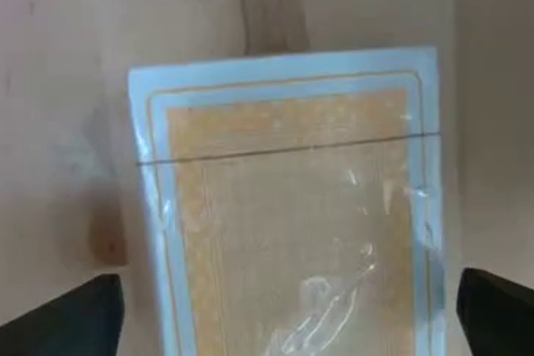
how far left right up down to get on the card pack at (290, 243)
(in cm) left: 0.3 cm, up: 1.3 cm
